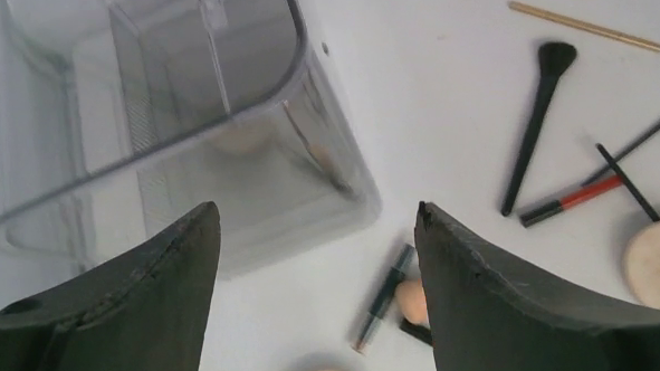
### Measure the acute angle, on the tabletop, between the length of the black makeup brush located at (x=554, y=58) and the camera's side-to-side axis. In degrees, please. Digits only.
72

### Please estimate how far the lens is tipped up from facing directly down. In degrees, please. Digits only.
17

